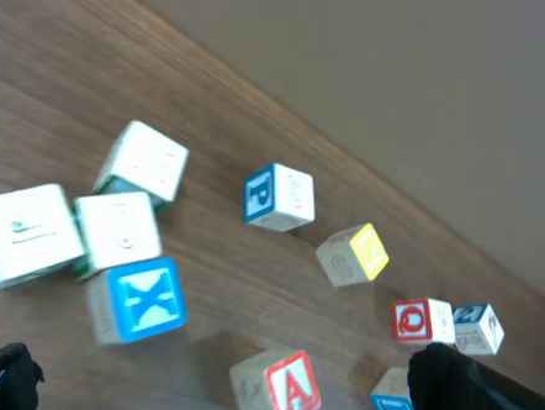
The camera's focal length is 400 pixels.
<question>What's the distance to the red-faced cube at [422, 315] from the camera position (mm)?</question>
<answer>Roughly 285 mm.</answer>
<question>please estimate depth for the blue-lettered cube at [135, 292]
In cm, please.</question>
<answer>Roughly 16.2 cm from the viewpoint.</answer>
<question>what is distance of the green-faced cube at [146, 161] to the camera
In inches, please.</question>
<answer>Close to 7.2 in.</answer>
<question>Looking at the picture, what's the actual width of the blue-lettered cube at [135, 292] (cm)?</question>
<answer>Roughly 4.1 cm.</answer>
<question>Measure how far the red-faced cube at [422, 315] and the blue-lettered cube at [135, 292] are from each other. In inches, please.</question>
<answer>The distance is about 8.6 in.</answer>
